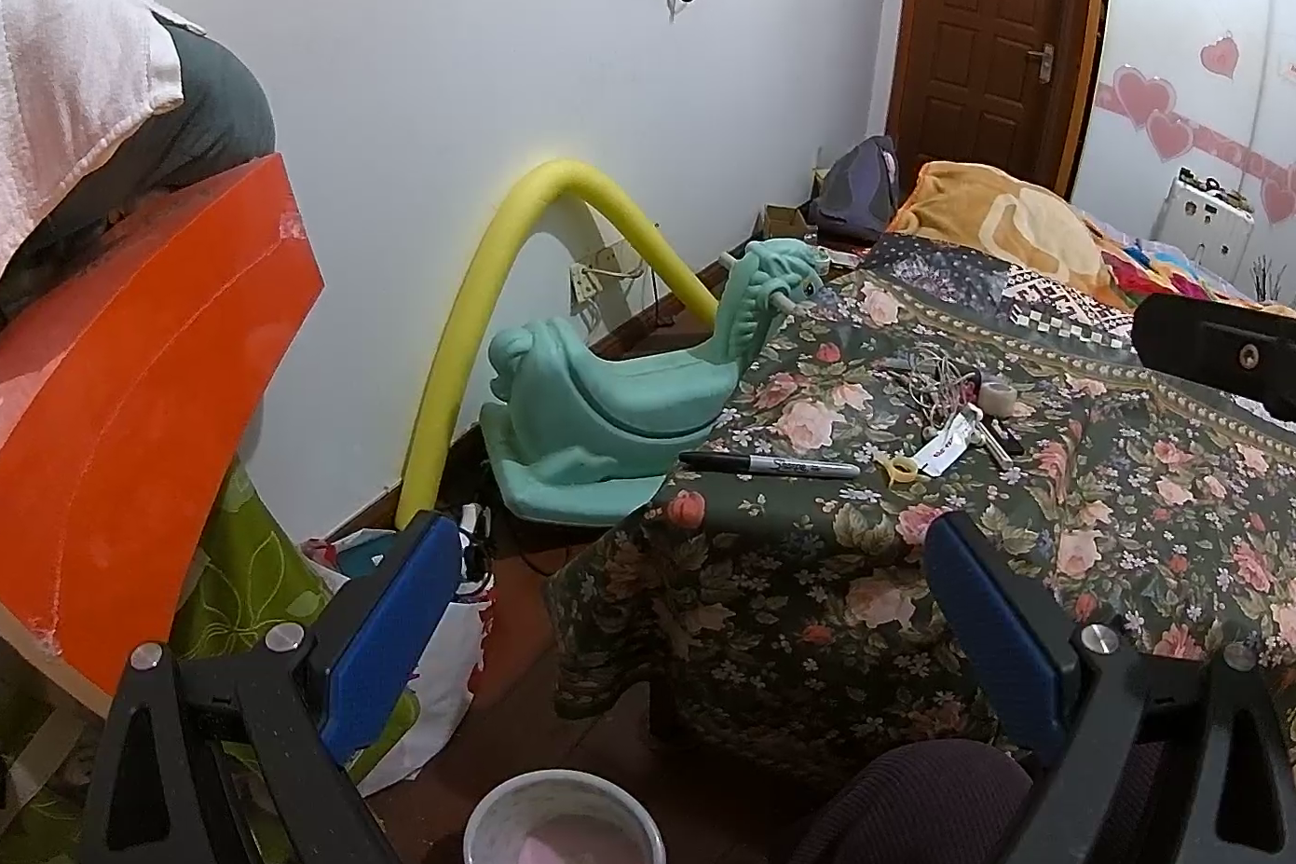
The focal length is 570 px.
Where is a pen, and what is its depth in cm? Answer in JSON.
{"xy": [702, 460], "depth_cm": 39.5}
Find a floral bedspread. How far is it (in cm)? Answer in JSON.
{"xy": [791, 624], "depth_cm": 37.0}
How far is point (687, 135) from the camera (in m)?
1.34
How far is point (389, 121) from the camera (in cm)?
65.1
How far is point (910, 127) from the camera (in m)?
2.73
